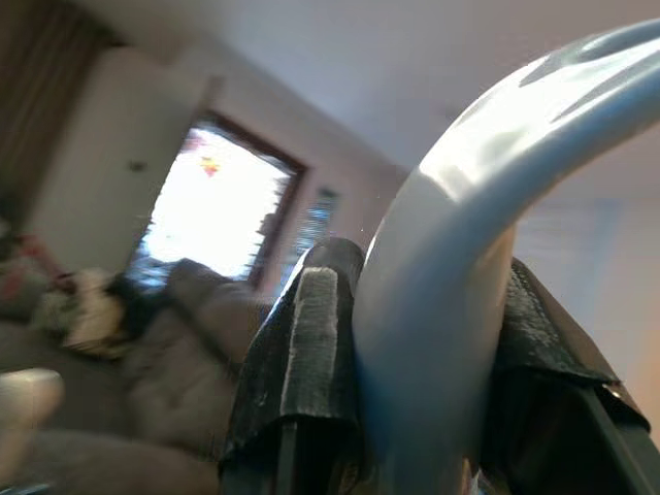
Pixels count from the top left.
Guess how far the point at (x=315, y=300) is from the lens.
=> 6.1 centimetres
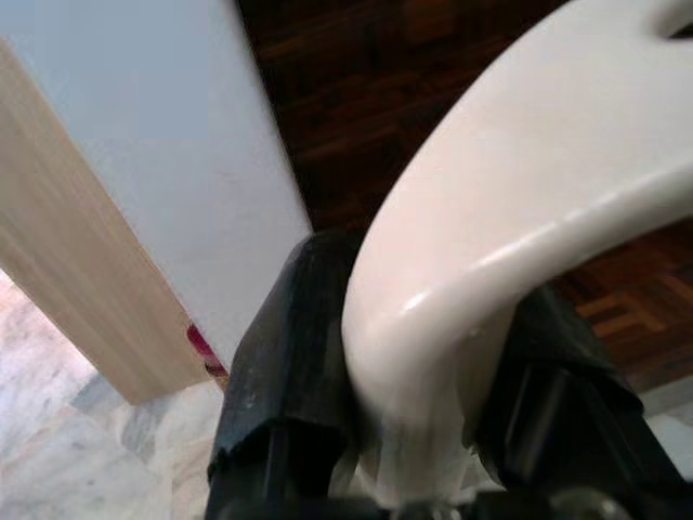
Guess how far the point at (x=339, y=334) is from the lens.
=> 6.4 centimetres
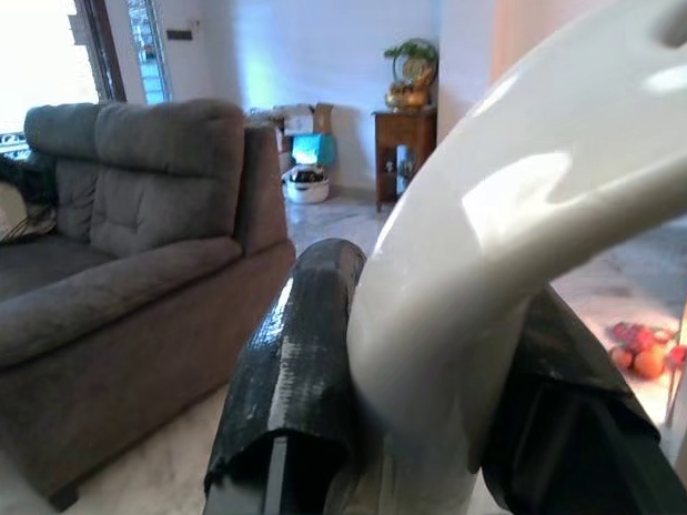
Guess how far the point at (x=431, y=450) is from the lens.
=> 6.2 centimetres
